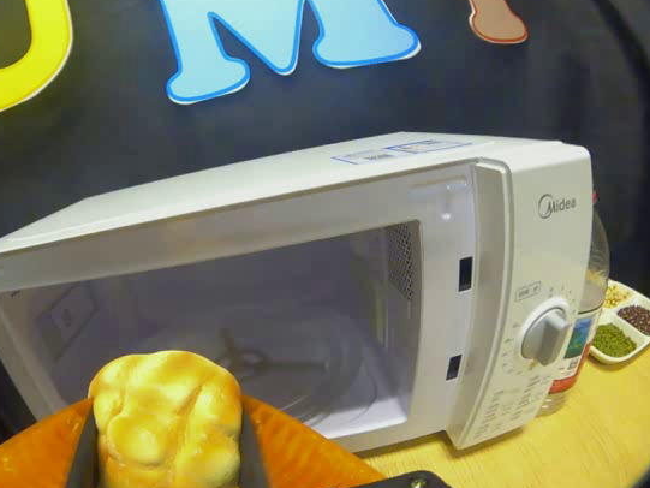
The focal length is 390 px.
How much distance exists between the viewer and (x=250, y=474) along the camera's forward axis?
0.292 feet

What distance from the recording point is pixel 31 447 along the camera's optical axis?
0.245 feet

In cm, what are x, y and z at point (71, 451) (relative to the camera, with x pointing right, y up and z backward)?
(-6.5, -7.0, -8.1)

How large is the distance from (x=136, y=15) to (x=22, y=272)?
0.475 meters

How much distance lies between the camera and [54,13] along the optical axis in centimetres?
38.5

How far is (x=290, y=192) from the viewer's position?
160 mm

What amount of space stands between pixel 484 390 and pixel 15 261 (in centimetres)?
27.8

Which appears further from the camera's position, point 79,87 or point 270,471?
point 79,87

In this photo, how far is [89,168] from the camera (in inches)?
18.01

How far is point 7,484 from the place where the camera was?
54 millimetres

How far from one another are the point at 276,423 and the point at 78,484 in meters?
0.068

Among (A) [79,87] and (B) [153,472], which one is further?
(A) [79,87]

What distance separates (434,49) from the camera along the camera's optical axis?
0.477 meters

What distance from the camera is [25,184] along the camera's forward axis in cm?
44.2

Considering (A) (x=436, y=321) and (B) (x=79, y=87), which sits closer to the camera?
(A) (x=436, y=321)

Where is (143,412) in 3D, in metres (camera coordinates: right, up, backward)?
(-0.052, -0.062, -0.103)

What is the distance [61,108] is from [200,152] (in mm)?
216
